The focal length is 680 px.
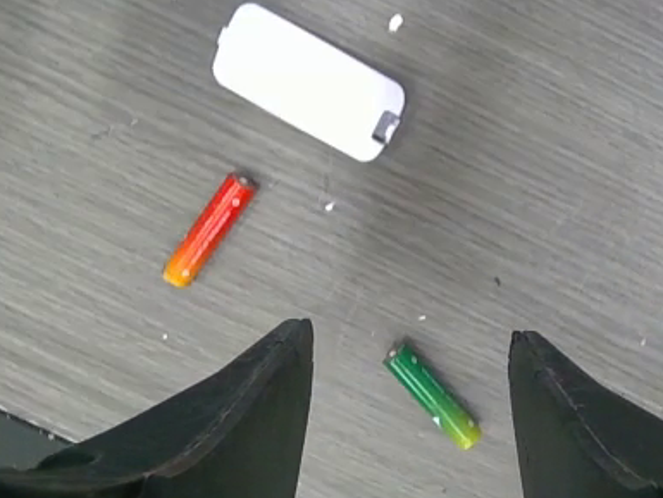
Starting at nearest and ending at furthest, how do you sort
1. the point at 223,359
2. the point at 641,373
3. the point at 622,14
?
the point at 622,14
the point at 641,373
the point at 223,359

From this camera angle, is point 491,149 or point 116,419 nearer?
point 491,149

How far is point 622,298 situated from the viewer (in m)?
0.216

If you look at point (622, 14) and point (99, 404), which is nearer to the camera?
point (622, 14)

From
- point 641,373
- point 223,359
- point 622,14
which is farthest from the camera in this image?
point 223,359

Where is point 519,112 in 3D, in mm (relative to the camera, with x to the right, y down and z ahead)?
(59, -43, 208)

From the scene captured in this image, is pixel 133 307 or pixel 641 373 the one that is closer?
pixel 641 373

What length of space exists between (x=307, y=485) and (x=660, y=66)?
7.53 inches

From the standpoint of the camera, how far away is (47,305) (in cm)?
25.5

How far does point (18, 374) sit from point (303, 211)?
12.7 cm

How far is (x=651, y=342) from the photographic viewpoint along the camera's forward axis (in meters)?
0.218

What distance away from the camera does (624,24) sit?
0.195 m

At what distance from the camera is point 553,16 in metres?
0.199

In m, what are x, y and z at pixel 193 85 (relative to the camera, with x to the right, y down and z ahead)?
(-0.044, -0.053, 0.225)

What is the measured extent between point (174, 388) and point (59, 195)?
0.078m

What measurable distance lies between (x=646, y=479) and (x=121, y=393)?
225mm

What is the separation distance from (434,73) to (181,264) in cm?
10.3

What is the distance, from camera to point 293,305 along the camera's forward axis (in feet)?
0.781

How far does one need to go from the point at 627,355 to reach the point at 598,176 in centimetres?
6.4

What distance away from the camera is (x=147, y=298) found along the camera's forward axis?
0.247 m

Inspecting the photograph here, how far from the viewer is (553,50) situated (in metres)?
0.201

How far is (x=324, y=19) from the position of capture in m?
0.212

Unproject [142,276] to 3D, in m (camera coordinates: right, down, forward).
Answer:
(-0.065, 0.010, 0.245)
